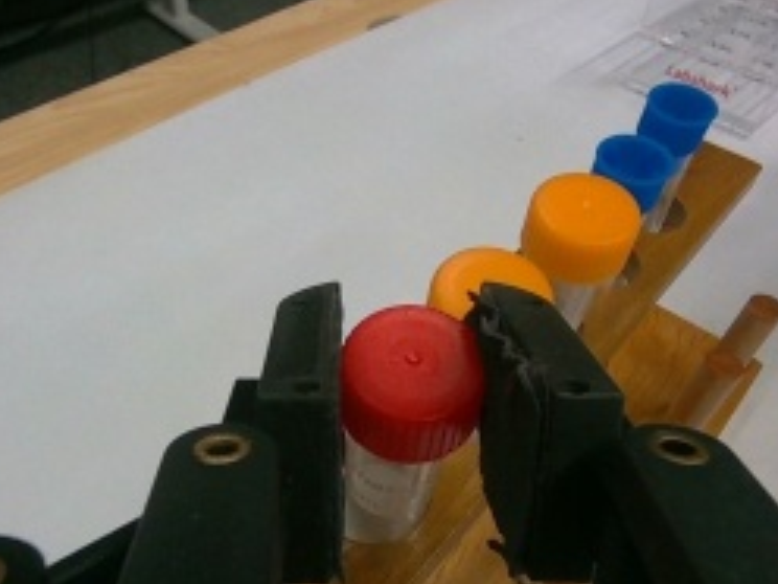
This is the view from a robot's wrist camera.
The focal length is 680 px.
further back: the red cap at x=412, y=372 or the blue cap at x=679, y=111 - The blue cap
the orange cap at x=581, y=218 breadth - 2.0 cm
